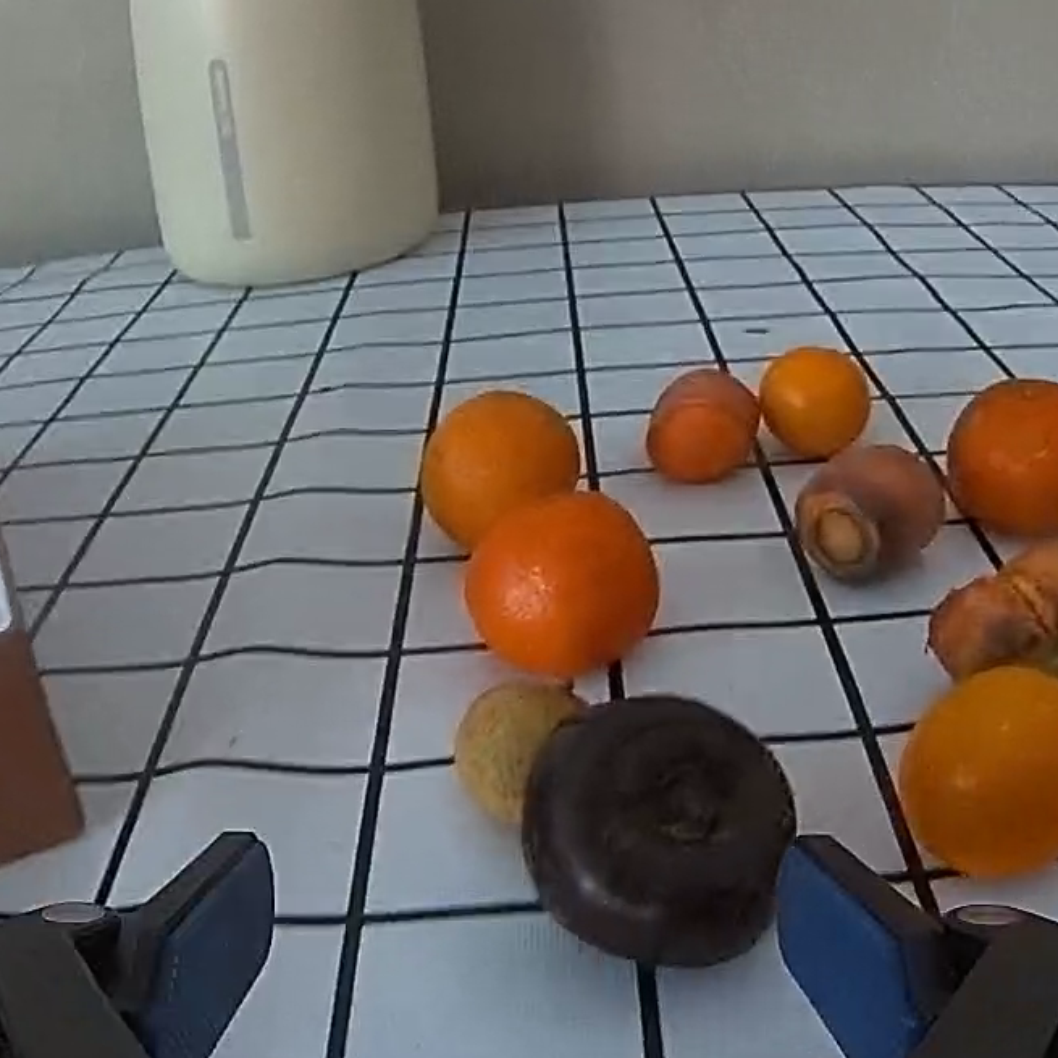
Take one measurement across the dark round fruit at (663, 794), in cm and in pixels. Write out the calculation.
Physical size ≈ 4.1 cm
Endpoints: (618, 959), (689, 700)
Apparent size = √((689 − 618)² + (959 − 700)²) = 269 px
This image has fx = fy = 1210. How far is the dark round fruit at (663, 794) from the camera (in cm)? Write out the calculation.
Depth = focal length × physical size / apparent size = 1210 × 4.1 / 269 = 18.4 cm
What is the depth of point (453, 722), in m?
0.244
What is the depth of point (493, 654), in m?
0.264
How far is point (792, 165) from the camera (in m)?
0.632
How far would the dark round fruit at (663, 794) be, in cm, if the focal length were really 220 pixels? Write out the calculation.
Depth = focal length × physical size / apparent size = 220 × 4.1 / 269 = 3.4 cm
